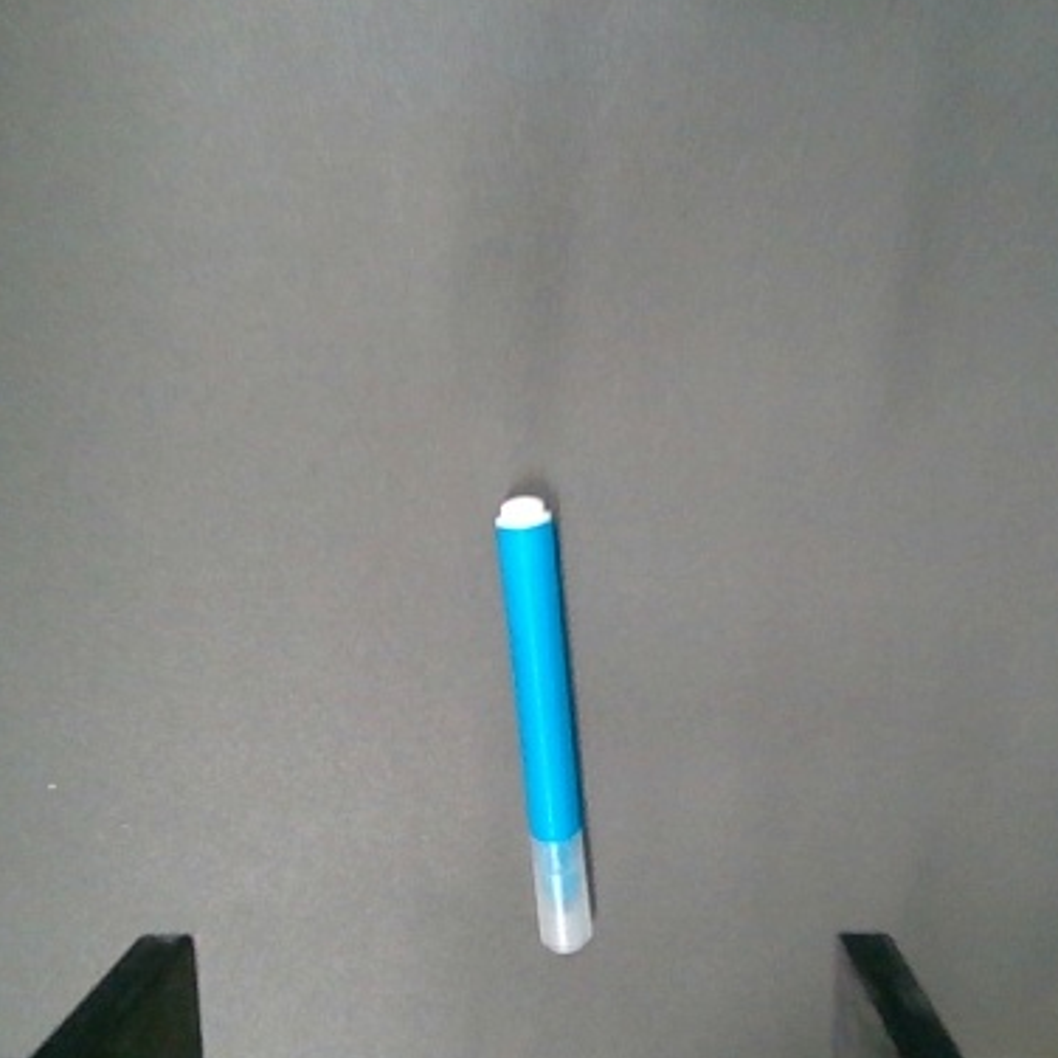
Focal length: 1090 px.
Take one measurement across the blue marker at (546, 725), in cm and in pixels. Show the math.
Real span: about 13.7 cm
Endpoints: (521, 496), (571, 952)
Apparent span = sqrt((571 - 521)^2 + (952 - 496)^2) = 459 px
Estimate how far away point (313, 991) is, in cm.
32.8
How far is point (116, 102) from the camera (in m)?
0.277
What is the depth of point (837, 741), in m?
0.321
